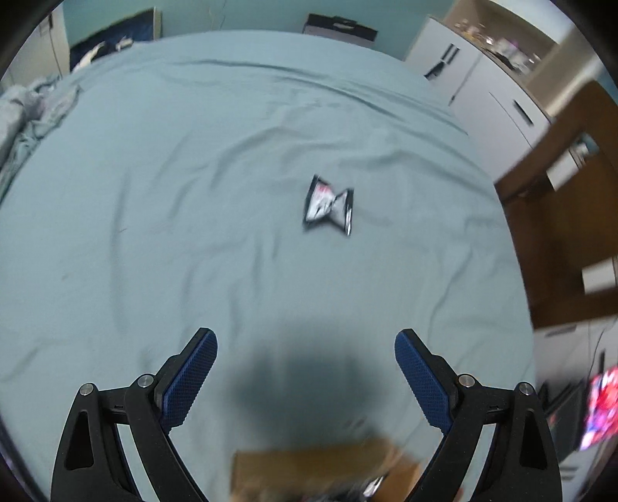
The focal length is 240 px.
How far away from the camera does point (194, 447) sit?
0.562ft

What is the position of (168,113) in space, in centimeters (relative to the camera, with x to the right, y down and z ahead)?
(-22.6, -24.5, 28.3)

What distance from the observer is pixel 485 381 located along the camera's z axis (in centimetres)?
26.5

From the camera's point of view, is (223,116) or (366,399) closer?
(366,399)

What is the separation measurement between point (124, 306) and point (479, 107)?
1395 mm

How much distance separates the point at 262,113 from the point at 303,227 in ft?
0.68

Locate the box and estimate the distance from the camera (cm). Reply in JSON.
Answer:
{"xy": [324, 463], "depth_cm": 18.4}

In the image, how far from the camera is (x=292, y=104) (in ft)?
1.10

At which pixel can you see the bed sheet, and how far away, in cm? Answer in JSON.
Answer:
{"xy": [154, 192], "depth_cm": 24.2}

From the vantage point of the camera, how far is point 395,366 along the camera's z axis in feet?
0.80

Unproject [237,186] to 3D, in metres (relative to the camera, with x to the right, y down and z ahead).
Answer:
(-0.083, -0.093, 0.268)

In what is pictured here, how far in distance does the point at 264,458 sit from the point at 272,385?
87 mm

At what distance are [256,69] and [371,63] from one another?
33.9 centimetres

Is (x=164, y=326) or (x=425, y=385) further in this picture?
(x=164, y=326)

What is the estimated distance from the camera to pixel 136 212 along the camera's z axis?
23.0 centimetres

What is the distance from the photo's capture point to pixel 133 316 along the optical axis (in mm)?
198

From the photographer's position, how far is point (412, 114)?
0.40 m

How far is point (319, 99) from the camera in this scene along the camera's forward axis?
0.35m
